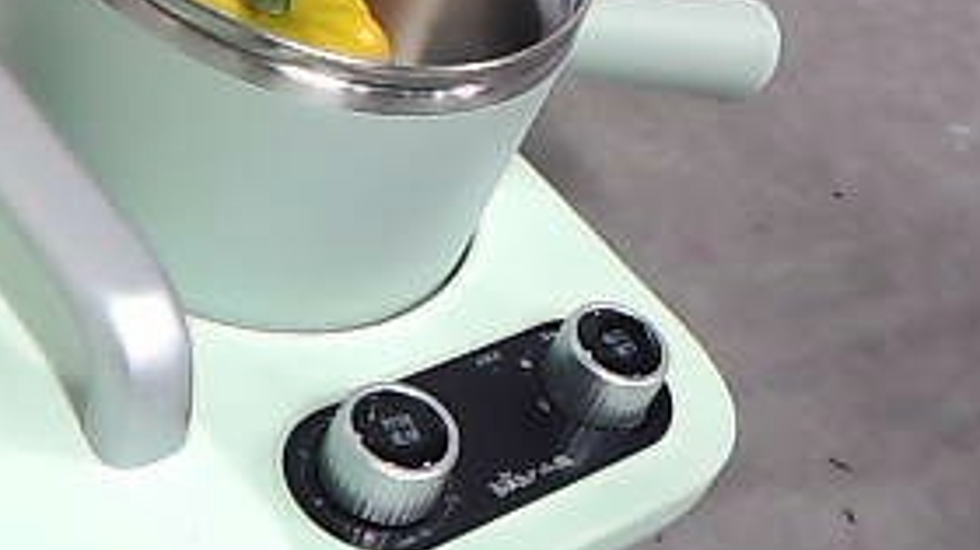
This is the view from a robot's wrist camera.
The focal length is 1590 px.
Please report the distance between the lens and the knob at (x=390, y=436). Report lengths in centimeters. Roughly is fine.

Approximately 41 cm.

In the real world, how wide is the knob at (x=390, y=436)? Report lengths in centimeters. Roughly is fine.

Approximately 3 cm.

